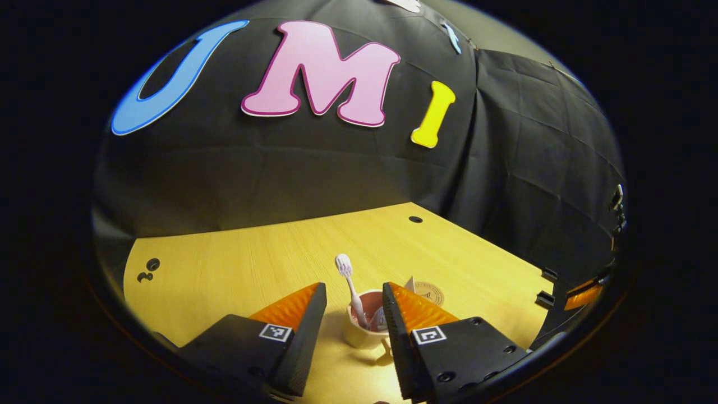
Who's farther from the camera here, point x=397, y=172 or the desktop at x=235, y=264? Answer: Point x=397, y=172.
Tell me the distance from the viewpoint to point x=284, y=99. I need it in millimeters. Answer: Approximately 277 mm.
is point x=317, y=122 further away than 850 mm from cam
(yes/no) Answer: No.
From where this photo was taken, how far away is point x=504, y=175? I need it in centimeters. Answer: Approximately 73.4 cm.
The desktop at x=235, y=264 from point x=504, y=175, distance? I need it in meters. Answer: Approximately 1.188 m.
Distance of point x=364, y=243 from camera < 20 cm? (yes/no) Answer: No.
